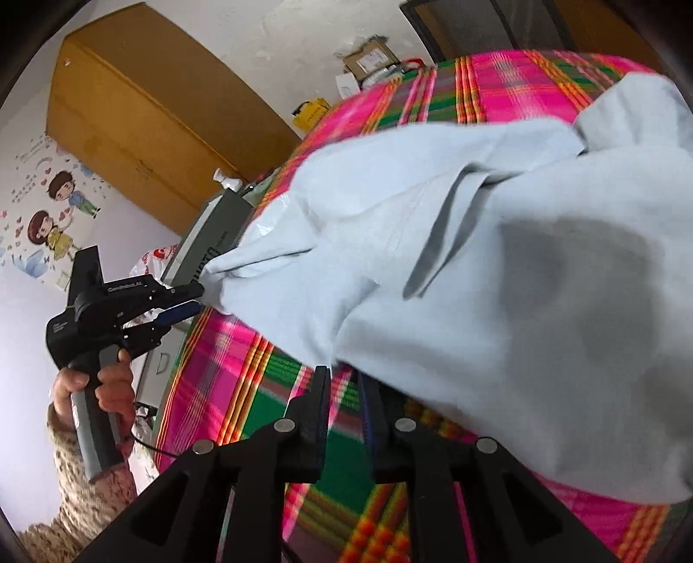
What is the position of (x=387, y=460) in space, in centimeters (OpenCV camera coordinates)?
(1.2, 4.5, 6.7)

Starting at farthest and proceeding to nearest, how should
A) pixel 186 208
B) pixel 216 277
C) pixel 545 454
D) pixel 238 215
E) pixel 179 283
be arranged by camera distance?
pixel 186 208 > pixel 238 215 > pixel 179 283 > pixel 216 277 > pixel 545 454

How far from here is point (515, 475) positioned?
0.163ft

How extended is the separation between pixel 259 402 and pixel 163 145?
125.6 centimetres

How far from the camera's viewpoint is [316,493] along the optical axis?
0.124 meters

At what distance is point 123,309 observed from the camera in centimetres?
18.8

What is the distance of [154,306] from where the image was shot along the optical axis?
0.222 metres

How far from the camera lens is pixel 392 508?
0.328ft

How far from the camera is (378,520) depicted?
0.099 metres

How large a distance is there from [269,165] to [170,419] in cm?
123.9

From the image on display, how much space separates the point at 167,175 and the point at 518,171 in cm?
143.5

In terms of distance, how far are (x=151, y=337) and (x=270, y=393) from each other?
18.8cm

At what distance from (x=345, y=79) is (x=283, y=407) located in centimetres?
126.8

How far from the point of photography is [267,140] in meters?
1.145

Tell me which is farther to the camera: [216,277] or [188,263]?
[188,263]

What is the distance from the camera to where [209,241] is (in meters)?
0.650

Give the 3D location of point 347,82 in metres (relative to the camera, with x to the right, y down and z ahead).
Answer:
(0.011, -0.980, 0.879)

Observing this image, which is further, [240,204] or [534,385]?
[240,204]

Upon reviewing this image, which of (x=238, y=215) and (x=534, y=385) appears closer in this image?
(x=534, y=385)

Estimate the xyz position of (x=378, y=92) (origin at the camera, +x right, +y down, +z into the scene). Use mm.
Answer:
(65, -403, 386)

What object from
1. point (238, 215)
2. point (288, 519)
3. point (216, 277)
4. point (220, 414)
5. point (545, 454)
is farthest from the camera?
point (238, 215)

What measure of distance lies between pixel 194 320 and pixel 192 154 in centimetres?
98.5

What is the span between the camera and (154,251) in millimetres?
786
